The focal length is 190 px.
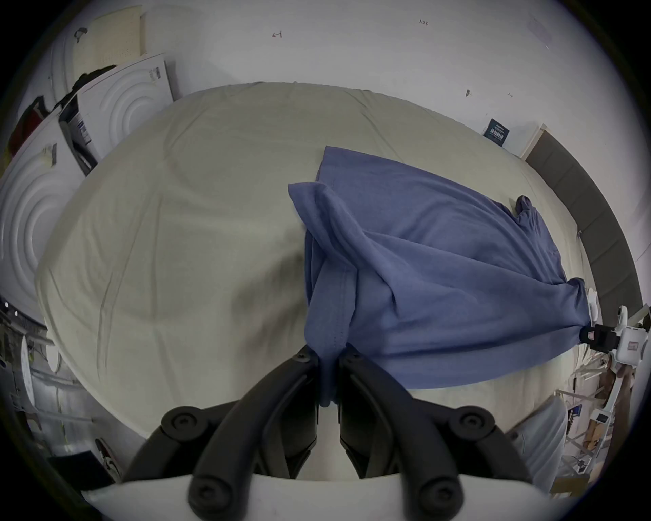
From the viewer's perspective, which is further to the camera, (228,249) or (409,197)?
(409,197)

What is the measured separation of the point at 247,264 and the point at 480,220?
33.6 centimetres

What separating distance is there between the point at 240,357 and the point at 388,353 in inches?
4.84

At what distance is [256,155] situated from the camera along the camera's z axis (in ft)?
0.853

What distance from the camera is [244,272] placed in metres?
0.173

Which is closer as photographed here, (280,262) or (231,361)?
(231,361)

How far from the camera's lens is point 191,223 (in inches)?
7.57

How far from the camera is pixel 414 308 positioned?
0.159 metres

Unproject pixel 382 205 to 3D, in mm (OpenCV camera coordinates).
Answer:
(70, -70, 226)

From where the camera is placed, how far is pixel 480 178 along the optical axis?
0.329 meters

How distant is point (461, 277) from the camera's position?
18.5 cm

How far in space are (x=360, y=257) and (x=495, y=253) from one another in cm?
22.3

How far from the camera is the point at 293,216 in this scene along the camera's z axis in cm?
20.8

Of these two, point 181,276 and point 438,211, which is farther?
point 438,211

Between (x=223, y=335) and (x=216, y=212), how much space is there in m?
0.142

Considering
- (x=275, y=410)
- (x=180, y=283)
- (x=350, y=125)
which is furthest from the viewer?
(x=350, y=125)

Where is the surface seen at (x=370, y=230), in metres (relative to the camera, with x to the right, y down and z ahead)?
(0.048, -0.033, 0.204)

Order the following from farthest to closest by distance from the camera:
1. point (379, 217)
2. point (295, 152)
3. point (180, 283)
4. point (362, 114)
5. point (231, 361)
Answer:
point (362, 114) > point (295, 152) > point (379, 217) > point (180, 283) > point (231, 361)

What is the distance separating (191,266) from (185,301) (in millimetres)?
37

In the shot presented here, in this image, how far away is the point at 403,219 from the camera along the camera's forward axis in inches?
8.51

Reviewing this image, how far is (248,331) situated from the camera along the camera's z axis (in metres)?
0.148

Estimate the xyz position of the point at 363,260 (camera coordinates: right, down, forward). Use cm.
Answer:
(3.2, 0.0, 15.9)

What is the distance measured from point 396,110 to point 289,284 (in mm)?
666
